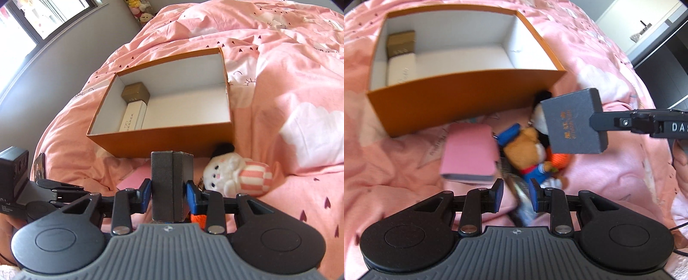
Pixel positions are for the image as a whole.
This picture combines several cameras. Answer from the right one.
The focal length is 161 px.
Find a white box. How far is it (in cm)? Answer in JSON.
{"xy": [401, 67], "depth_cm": 21.1}
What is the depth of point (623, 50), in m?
1.560
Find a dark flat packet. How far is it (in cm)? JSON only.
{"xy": [522, 200], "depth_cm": 20.6}
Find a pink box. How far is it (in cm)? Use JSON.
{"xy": [470, 153], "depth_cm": 21.0}
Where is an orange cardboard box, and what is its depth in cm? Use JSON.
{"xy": [464, 103], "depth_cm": 21.4}
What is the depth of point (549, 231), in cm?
5.8
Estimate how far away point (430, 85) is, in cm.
14.7
